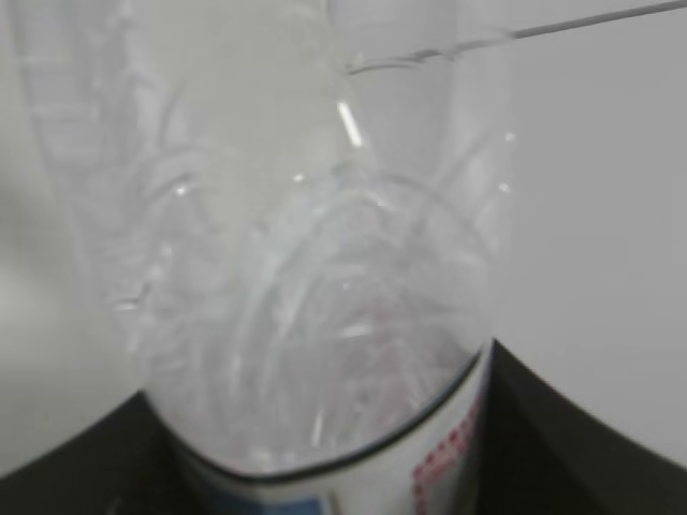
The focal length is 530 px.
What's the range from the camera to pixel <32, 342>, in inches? Around 8.0 inches
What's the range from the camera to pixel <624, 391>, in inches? Around 13.0 inches
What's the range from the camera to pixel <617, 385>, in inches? Around 13.0 inches
